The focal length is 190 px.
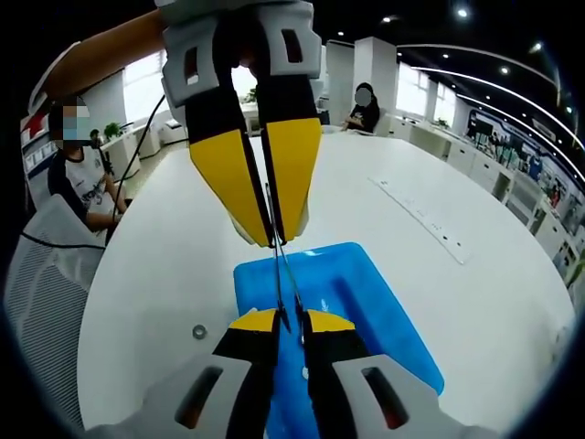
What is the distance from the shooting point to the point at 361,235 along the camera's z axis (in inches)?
10.81

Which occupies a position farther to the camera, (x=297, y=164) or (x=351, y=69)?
(x=351, y=69)

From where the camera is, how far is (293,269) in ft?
0.58

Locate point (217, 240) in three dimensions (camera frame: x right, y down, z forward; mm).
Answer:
(-109, 23, 258)

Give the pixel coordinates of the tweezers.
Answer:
[278, 275]

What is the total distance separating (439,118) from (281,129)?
651.1 cm

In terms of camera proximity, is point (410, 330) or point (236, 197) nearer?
point (236, 197)

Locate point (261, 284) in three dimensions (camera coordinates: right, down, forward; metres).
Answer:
(-0.030, 0.057, 0.173)

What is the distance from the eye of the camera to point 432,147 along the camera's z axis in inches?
88.53

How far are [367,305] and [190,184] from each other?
42.1 centimetres

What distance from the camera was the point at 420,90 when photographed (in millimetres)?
3564

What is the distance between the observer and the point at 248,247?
9.82 inches

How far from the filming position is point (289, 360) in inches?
5.42

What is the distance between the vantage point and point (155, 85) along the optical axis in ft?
8.50

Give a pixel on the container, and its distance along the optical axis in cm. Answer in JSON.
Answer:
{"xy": [366, 303], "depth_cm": 16.7}

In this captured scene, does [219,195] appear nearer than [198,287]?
Yes

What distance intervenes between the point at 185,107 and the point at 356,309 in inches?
8.19

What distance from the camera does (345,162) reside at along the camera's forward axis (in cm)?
51.0

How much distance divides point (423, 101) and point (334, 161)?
19.279 feet
